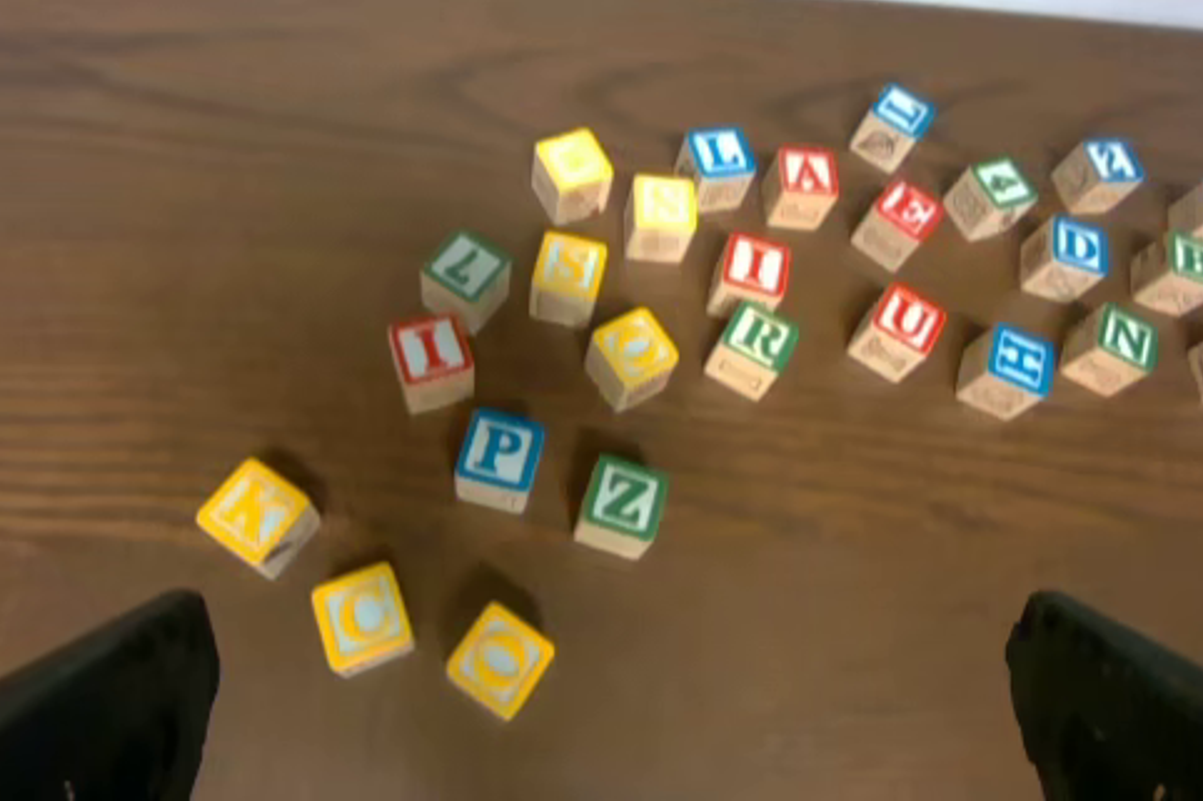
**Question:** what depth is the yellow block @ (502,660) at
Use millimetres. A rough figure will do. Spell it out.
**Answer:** two hundred ninety-two millimetres

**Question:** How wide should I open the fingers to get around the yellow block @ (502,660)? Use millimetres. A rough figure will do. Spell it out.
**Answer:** thirty millimetres

